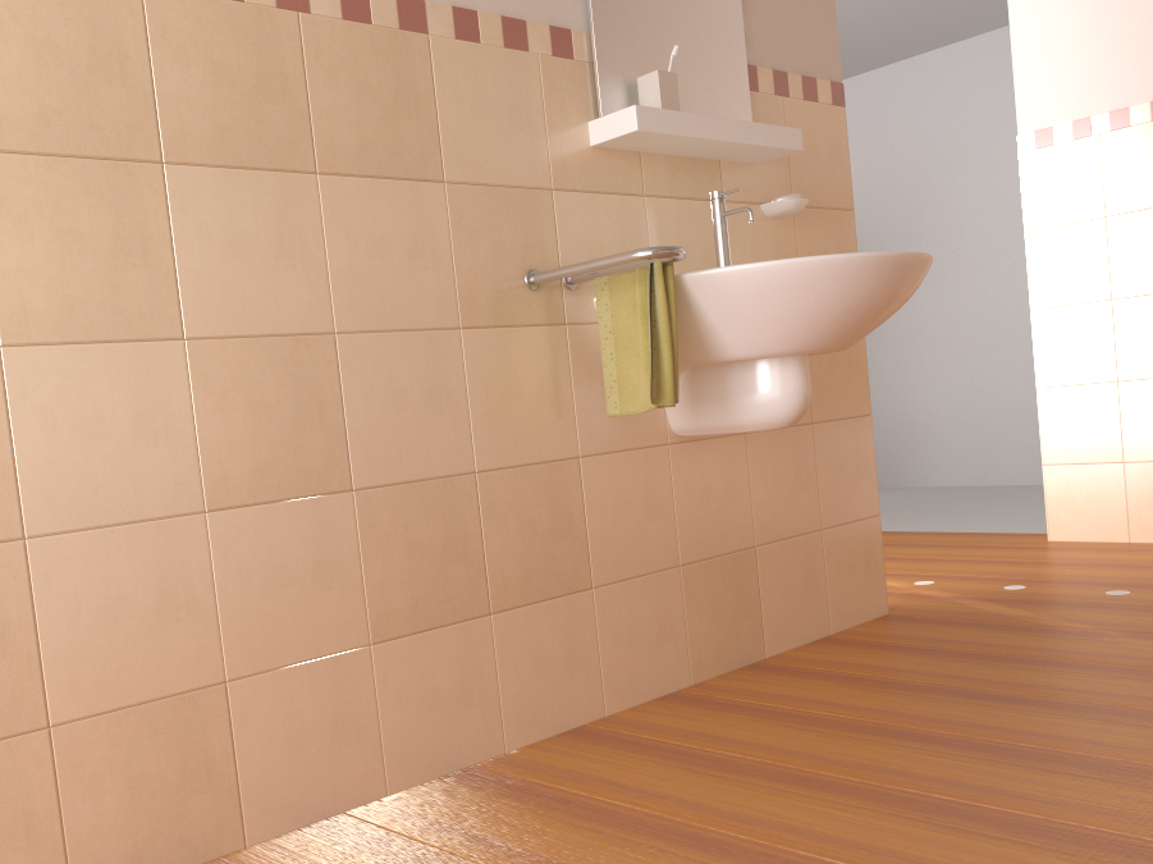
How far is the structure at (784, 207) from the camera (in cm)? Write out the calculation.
Edges: (763, 214), (806, 199)
Actual size ~ 10.8 cm
Size in pixels = sqrt((806 - 763)**2 + (214 - 199)**2) = 46 px
Focal length ~ 1130 px
Distance from the camera = focal length * actual size / size in pixels = 1130 * 10.8 / 46 = 265.3 cm
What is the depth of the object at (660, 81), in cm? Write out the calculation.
Edges: (675, 45), (676, 110)
Actual size ~ 13.5 cm
Size in pixels = sqrt((676 - 675)**2 + (110 - 45)**2) = 65 px
Distance from the camera = focal length * actual size / size in pixels = 1130 * 13.5 / 65 = 234.7 cm
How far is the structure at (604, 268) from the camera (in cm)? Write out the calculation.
Edges: (526, 284), (685, 254)
Actual size ~ 30.3 cm
Size in pixels = sqrt((685 - 526)**2 + (284 - 254)**2) = 162 px
Distance from the camera = focal length * actual size / size in pixels = 1130 * 30.3 / 162 = 211.4 cm
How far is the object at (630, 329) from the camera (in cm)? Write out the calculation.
Edges: (633, 270), (640, 413)
Actual size ~ 27.3 cm
Size in pixels = sqrt((640 - 633)**2 + (413 - 270)**2) = 143 px
Distance from the camera = focal length * actual size / size in pixels = 1130 * 27.3 / 143 = 215.7 cm
